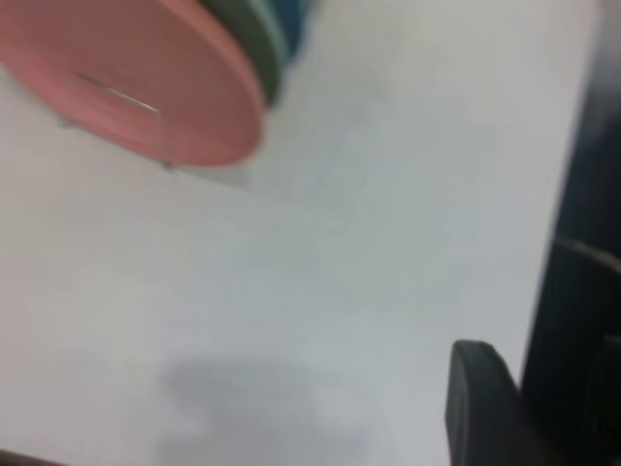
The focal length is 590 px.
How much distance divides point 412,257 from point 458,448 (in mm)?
423

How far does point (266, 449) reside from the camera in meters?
0.465

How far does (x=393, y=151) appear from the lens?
0.545 m

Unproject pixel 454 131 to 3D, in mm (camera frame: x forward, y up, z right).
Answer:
(567, 102, 143)

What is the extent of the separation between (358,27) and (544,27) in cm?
20.8

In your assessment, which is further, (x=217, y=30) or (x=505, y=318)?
(x=505, y=318)

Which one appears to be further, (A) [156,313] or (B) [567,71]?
(B) [567,71]

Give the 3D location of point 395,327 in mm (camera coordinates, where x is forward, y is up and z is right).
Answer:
(514, -78, 78)

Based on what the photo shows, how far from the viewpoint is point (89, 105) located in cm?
45.6

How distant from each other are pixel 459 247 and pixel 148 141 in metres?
0.289

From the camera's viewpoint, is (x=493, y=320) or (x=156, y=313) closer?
(x=156, y=313)

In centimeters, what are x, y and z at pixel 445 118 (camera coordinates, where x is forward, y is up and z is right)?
(56.7, 11.4, 13.4)

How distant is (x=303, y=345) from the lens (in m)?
0.489

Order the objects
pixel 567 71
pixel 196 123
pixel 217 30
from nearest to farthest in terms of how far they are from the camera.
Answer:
pixel 217 30 → pixel 196 123 → pixel 567 71

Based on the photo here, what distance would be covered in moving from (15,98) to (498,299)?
44.4 centimetres

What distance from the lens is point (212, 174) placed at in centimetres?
49.5

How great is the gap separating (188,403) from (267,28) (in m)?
0.282

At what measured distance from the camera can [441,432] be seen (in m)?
0.508

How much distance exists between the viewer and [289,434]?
0.472 meters

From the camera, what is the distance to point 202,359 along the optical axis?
465mm

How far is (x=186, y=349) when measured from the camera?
0.463 meters

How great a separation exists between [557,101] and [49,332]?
519 millimetres

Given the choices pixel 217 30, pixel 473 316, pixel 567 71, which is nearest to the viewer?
pixel 217 30
